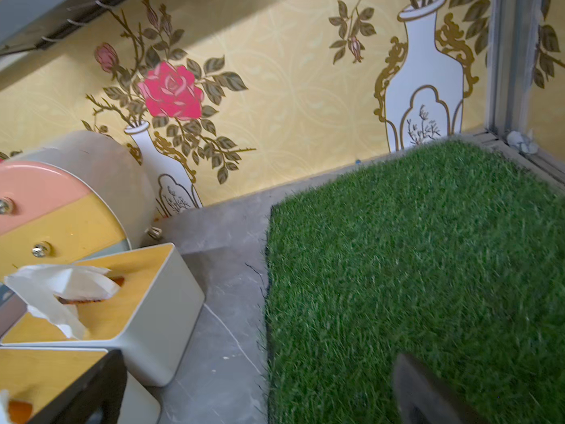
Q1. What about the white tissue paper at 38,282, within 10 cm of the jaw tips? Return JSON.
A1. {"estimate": false}

